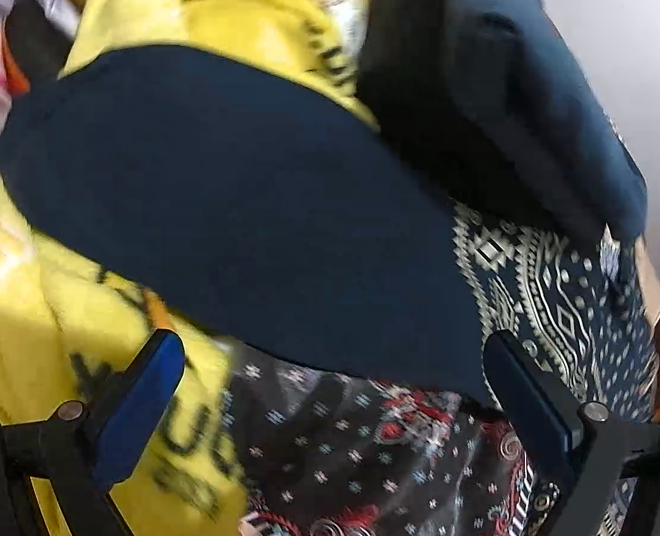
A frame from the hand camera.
Given the surface at column 608, row 52 and the surface at column 348, row 433, return the one farther from the camera.
the surface at column 608, row 52
Estimate, in the real 3D scene, the distance from the surface at column 611, row 266 to the surface at column 168, row 134. (in metres)
0.475 m
Find the distance between the surface at column 168, row 134 and the camera. (in metres)
0.136 m
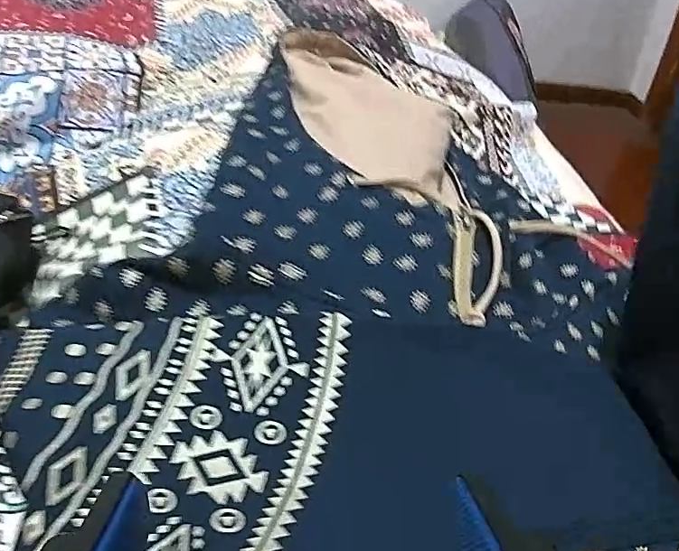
Given the surface at column 411, row 116 and the surface at column 443, row 514, return the one farther from the camera.
the surface at column 411, row 116
Estimate, in the real 3D scene, the distance from the surface at column 54, row 212 to the surface at column 81, row 322. (in metres)
0.139 m
Find the distance between the surface at column 372, row 149 and the camera. (in metres)
0.364 m
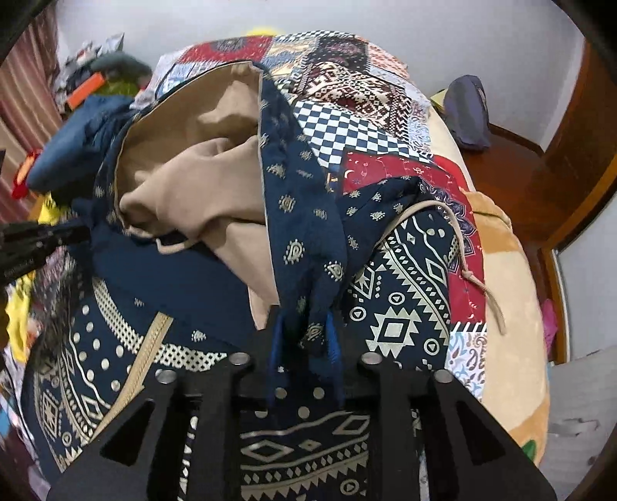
Given the surface at column 296, row 446 and the surface at column 219, row 319, return the one farther from the camera.
the surface at column 219, row 319
Estimate, in the real 3D scene, the distance from the surface at column 163, row 177 to the surface at column 469, row 337. (in metres)
0.274 m
Find the distance between the surface at column 469, row 337 and the camera. (in metres)
0.155 m
